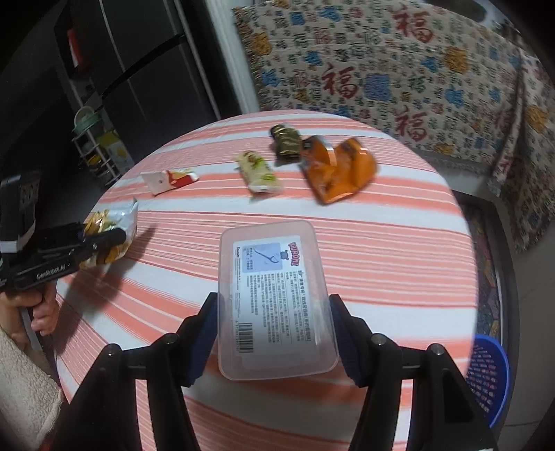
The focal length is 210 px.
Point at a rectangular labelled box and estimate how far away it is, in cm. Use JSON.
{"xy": [273, 298], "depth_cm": 10.4}
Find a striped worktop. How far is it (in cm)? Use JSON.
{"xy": [381, 243], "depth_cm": 18.5}
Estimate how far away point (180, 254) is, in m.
0.224
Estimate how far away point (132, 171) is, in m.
0.425
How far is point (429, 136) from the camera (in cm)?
52.2
